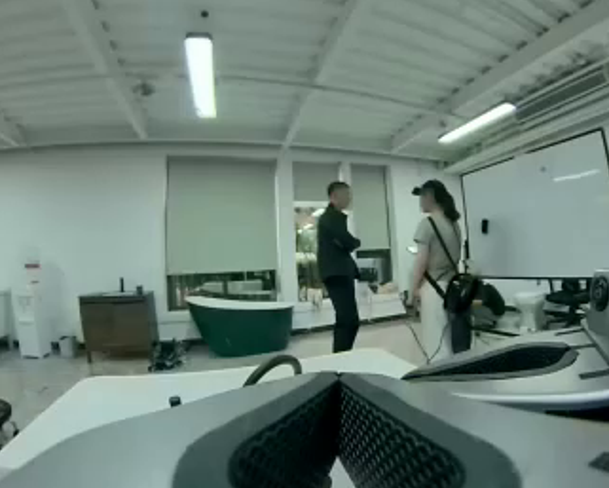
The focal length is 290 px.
(1) What is the distance between the surface at (477, 37) and the surface at (460, 149), measured point to point, in cm? Format: JSON
Solution: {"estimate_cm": 276}
(2) Locate a green tub and estimate the distance from the camera (cm). Format: JSON
Solution: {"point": [238, 318], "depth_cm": 305}
(3) Give me the range from the camera to the surface at (255, 204). Answer in cm. Format: JSON
Solution: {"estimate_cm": 402}
